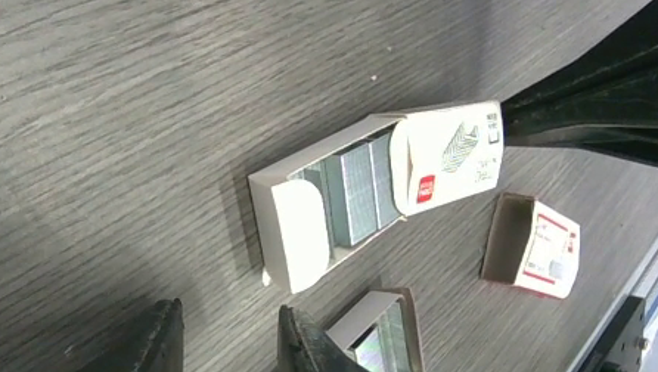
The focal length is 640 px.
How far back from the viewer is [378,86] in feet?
0.67

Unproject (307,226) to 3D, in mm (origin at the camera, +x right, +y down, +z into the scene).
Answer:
(-6, 10, 159)

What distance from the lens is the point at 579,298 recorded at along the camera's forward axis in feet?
1.32

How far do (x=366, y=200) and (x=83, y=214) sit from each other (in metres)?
0.08

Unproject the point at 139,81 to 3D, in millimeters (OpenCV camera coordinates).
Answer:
(-40, -22, 133)

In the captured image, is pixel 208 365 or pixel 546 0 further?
pixel 546 0

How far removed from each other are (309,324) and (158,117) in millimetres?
56

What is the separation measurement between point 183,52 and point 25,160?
0.146ft

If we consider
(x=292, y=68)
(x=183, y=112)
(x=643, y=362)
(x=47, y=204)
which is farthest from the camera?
(x=643, y=362)

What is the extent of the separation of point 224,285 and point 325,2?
0.08 m

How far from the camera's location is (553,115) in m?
0.22

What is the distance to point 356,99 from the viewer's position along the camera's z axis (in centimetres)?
19.6

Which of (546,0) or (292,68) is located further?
(546,0)

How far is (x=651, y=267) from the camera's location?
538 millimetres

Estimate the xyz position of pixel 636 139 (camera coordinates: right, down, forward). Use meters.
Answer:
(0.096, -0.014, 0.219)

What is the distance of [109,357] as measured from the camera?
0.325ft

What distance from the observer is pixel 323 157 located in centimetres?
16.5

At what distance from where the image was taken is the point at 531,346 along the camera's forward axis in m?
0.35

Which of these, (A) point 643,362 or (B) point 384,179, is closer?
(B) point 384,179

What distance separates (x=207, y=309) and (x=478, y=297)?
16.2 centimetres

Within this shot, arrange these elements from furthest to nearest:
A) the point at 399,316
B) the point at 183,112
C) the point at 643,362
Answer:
1. the point at 643,362
2. the point at 399,316
3. the point at 183,112

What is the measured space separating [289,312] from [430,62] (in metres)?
0.12

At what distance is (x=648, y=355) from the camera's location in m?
0.54
